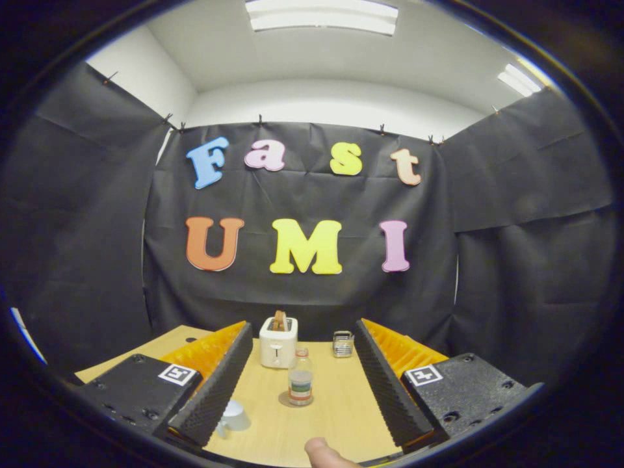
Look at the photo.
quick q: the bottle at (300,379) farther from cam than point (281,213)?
No.
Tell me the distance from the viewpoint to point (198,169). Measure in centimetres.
107.7 centimetres.
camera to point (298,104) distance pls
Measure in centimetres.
129.4 centimetres.
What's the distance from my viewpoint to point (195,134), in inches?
44.7 inches.
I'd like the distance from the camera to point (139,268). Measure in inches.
33.8 inches.
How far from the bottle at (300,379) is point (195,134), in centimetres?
157.9 centimetres.
